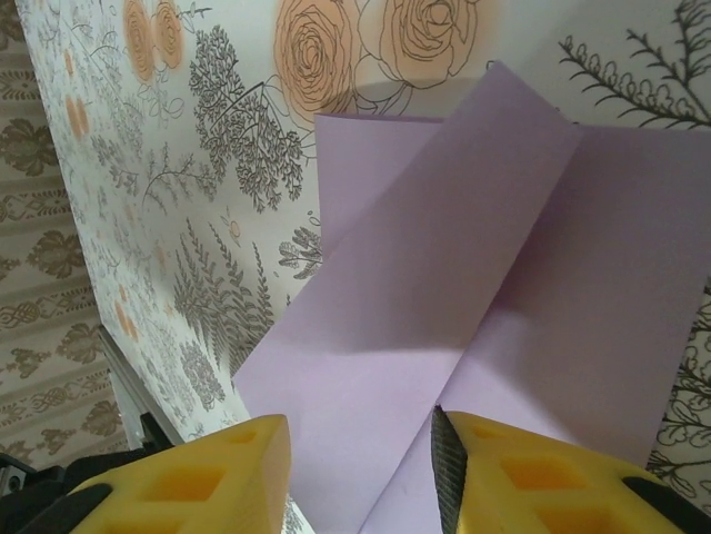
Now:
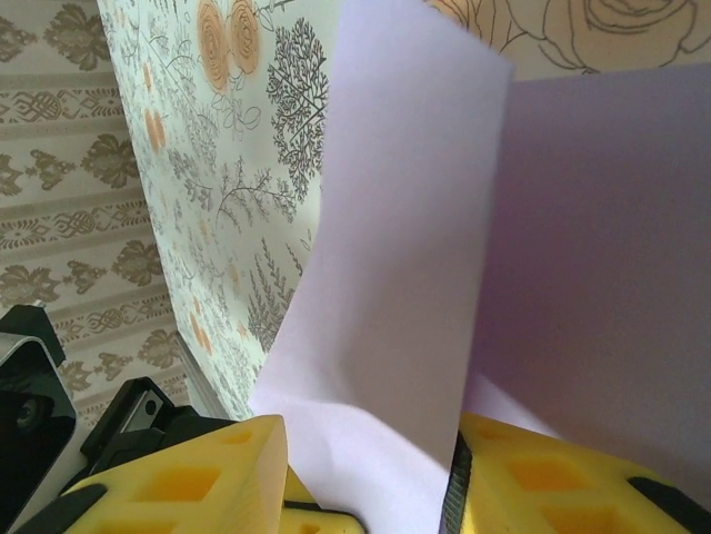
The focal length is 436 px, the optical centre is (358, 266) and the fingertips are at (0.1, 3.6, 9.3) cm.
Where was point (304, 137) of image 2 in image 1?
[222, 126]
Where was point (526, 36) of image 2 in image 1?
[370, 56]
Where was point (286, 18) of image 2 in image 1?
[204, 23]
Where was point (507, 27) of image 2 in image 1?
[359, 48]
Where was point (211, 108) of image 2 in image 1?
[137, 97]
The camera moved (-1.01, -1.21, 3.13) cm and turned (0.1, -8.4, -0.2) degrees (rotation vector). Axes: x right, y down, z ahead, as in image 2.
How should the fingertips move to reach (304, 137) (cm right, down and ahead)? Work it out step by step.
Match in image 1: (222, 126)
Lens distortion: small, but the shift is too small to rely on once the turn is undone
Depth ~ 14.9 cm
Right of the camera = (x - centre x) * depth / focal length = (304 - 358) * 14.9 / 436 = -1.8 cm
Down from the camera = (y - centre y) * depth / focal length = (137 - 266) * 14.9 / 436 = -4.4 cm
From the fingertips = (right, down, depth) - fingertips = (-1.8, -4.4, 14.9) - (0.1, 3.6, 9.3) = (-1.9, -8.0, 5.6) cm
Between the fingers? no
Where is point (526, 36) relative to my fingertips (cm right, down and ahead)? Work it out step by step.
Match in image 1: (370, 56)
Lens distortion: small
Corrected for the turn = (370, 56) rotated by (-0.1, 8.4, 0.2) degrees = (435, 54)
Shift in x = 435 - 526 = -91 px
Pixels from centre = 435 - 358 = 77 px
Depth = (focal length * move right - pixels from centre * move ahead) / shift = (436 * (-1.01) - 77 * 3.13) / (-91) = (-440.36 - 241.01) / (-91) = -681.37 / (-91) = 7.5 cm
Right of the camera = (x - centre x) * depth / focal length = (526 - 358) * 7.5 / 436 = 2.9 cm
Down from the camera = (y - centre y) * depth / focal length = (36 - 266) * 7.5 / 436 = -4.0 cm
From the fingertips = (right, down, depth) - fingertips = (2.9, -4.0, 7.5) - (0.1, 3.6, 9.3) = (2.8, -7.6, -1.8) cm
Between the fingers? no
